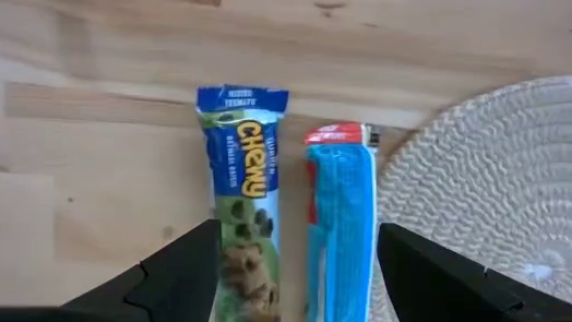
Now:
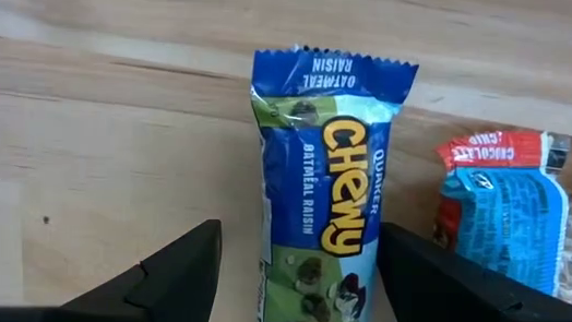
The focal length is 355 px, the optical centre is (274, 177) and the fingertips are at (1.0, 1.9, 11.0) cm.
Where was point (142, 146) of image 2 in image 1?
[133, 146]
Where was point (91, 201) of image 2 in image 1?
[100, 185]
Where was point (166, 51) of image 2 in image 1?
[146, 89]
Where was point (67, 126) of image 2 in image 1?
[85, 137]
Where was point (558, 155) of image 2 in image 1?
[374, 136]
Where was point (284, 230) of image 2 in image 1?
[220, 186]
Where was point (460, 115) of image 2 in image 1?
[319, 116]
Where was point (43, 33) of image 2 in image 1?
[71, 82]
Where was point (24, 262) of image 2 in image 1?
[55, 229]
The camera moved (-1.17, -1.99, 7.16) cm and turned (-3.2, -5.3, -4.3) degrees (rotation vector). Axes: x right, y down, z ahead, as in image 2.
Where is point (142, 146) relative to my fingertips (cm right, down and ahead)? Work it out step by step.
In image 1: (133, 146)
Lens distortion: small
With the camera's turn undone = (133, 146) rotated by (3.2, 5.3, 4.3) degrees = (172, 118)
Parallax in x = 172 - 142 = 30 px
Pixels from centre = 172 - 274 = -102 px
Depth = (focal length · move right - pixels from centre · move ahead) / parallax = (355 · (-1.17) - (-102) · 7.16) / 30 = (-415.35 - (-730.32)) / 30 = 314.97 / 30 = 10.5 cm
Right of the camera = (x - centre x) · depth / focal length = (142 - 274) · 10.5 / 355 = -3.9 cm
Down from the camera = (y - centre y) · depth / focal length = (146 - 177) · 10.5 / 355 = -0.9 cm
Offset = (right, down, depth) - fingertips = (-3.9, -0.9, 10.5) - (1.0, 1.9, 11.0) = (-4.9, -2.8, -0.5) cm
Is that point where the fingertips would close? no
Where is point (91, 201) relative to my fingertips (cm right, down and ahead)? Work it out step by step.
In image 1: (100, 185)
Lens distortion: small
With the camera's turn undone = (100, 185) rotated by (3.2, 5.3, 4.3) degrees = (139, 154)
Parallax in x = 139 - 91 = 48 px
Pixels from centre = 139 - 274 = -135 px
Depth = (focal length · move right - pixels from centre · move ahead) / parallax = (355 · (-1.17) - (-135) · 7.16) / 48 = (-415.35 - (-966.6)) / 48 = 551.25 / 48 = 11.5 cm
Right of the camera = (x - centre x) · depth / focal length = (91 - 274) · 11.5 / 355 = -5.9 cm
Down from the camera = (y - centre y) · depth / focal length = (201 - 177) · 11.5 / 355 = 0.8 cm
Offset = (right, down, depth) - fingertips = (-5.9, 0.8, 11.5) - (1.0, 1.9, 11.0) = (-6.9, -1.1, 0.5) cm
Is that point where the fingertips would close? no
